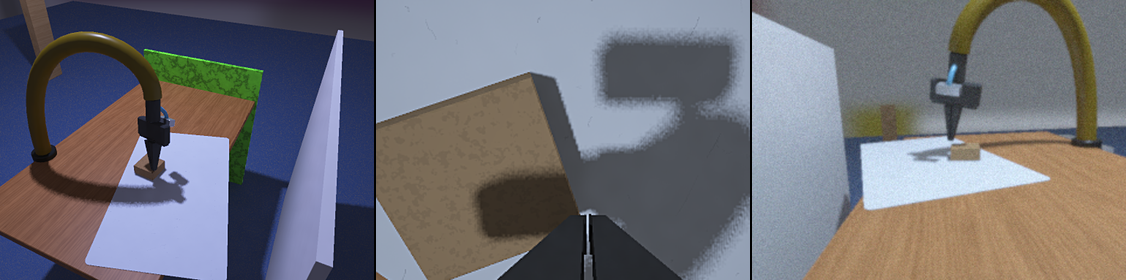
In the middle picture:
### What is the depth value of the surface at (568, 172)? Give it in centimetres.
19.6 cm

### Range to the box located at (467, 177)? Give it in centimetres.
15.3 cm

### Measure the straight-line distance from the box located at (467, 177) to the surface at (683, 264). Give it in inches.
6.3 in

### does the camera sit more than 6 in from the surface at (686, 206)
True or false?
true

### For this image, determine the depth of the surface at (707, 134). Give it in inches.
7.9 in

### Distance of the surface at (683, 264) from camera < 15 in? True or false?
true

